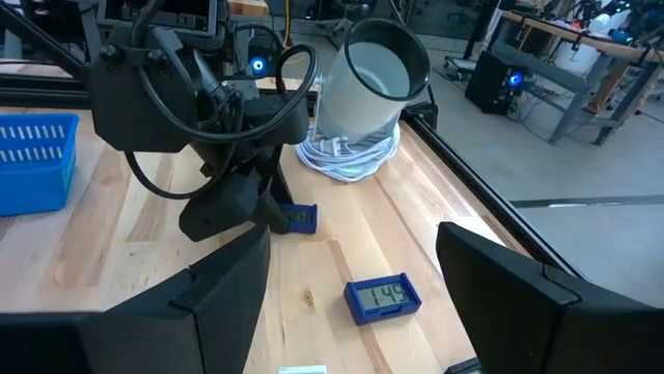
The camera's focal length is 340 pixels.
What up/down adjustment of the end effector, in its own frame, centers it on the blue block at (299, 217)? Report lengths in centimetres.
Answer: It's 10.7 centimetres down in the gripper's frame.
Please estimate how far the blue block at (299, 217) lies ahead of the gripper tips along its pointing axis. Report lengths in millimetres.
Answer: Roughly 237 millimetres.
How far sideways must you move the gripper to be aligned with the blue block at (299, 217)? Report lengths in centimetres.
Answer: It's 4.5 centimetres left.
